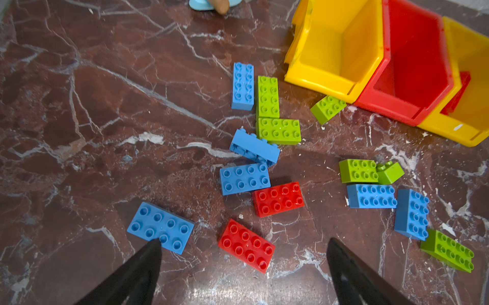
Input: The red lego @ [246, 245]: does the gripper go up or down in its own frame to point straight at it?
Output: Down.
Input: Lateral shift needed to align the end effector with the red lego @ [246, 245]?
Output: 5 mm right.
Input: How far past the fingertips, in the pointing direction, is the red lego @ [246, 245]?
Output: 75 mm.
